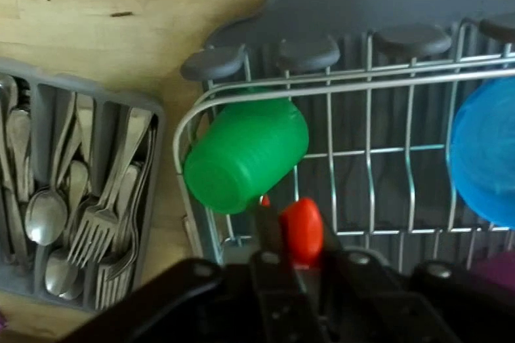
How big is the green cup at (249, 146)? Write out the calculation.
Actual size ≈ 10.4 cm
Endpoints: (197, 199), (293, 103)
Size in the image = sqrt((293 - 197)^2 + (199 - 103)^2) = 136 px
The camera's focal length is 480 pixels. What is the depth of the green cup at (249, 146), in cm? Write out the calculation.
Distance from the camera = focal length * actual size / size in the image = 480 * 10.4 / 136 = 36.7 cm
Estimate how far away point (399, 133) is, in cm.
40.0
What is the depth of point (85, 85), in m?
0.43
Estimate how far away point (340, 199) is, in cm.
44.1
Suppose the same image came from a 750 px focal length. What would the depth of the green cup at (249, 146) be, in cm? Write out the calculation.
Distance from the camera = focal length * actual size / size in the image = 750 * 10.4 / 136 = 57.4 cm
